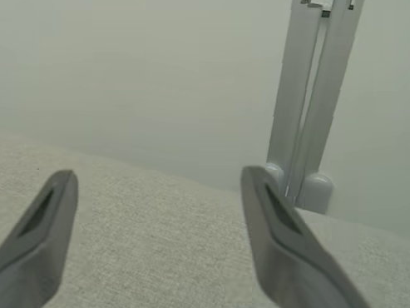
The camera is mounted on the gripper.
the depth at the surface at (306, 262)? Use centimeters. Tell me briefly.
=> Depth: 8.2 cm.
distance camera the surface at (131, 136)
Use centimeters. Tell me briefly.
=> 69.6 cm, roughly.
In this photo, does the surface at (361, 162) lie less than 90 cm from the point the shot was taken from?
=> yes
What distance separates the surface at (209, 241) from the camera? Use centimeters. Answer in a sentence.
=> The depth is 28.2 cm.
How far back from the lens is the surface at (213, 125)? Use centimeters. Answer in a sentence.
=> The surface at (213, 125) sits about 63.3 cm away.
